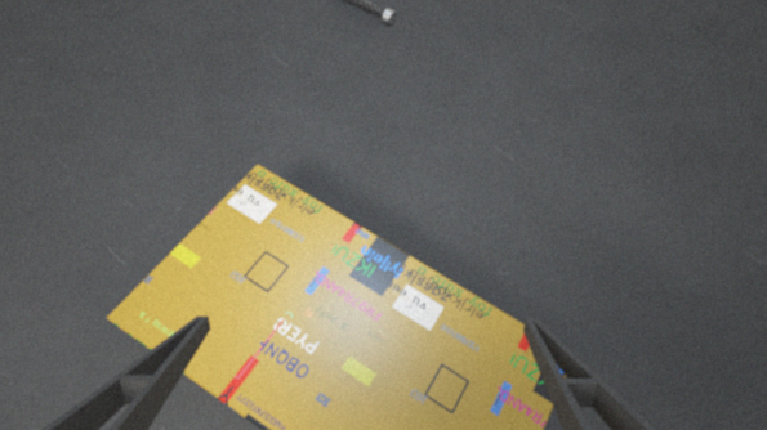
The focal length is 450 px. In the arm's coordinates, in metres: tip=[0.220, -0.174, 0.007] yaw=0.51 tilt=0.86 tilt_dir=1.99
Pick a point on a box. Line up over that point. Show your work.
Box: pixel (353, 358)
Going straight down, the gripper lands at: (360, 363)
Offset right in the picture ~ -0.003 m
Offset up in the picture ~ 0.001 m
Picture right, in the arm's axes = (cos(yaw), sin(yaw)) = (cos(0.51), sin(0.51)) = (0.873, 0.488)
Picture up, in the arm's axes = (-sin(yaw), cos(yaw)) = (-0.488, 0.873)
Move = offset right * picture right + offset up * picture up = -0.003 * (0.873, 0.488) + 0.001 * (-0.488, 0.873) = (-0.003, -0.001) m
New position = tip + move = (0.220, -0.174) + (-0.003, -0.001) = (0.217, -0.175) m
Length of the move = sqrt((-0.003)**2 + (-0.001)**2) = 0.003 m
Lined up already (within 0.02 m)? 0.003 < 0.02, so yes
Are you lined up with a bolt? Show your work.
Bolt: pixel (366, 7)
Going straight down, the gripper lands at: (360, 363)
Offset right in the picture ~ -0.005 m
Offset up in the picture ~ 0.279 m
Picture right, in the arm's axes = (cos(yaw), sin(yaw)) = (cos(0.51), sin(0.51)) = (0.873, 0.488)
Picture up, in the arm's axes = (-sin(yaw), cos(yaw)) = (-0.488, 0.873)
Move = offset right * picture right + offset up * picture up = -0.005 * (0.873, 0.488) + 0.279 * (-0.488, 0.873) = (-0.141, 0.241) m
New position = tip + move = (0.220, -0.174) + (-0.141, 0.241) = (0.079, 0.067) m
Length of the move = sqrt((-0.141)**2 + 0.241**2) = 0.279 m
Lined up (within 0.02 m)? 0.279 >= 0.02, so no
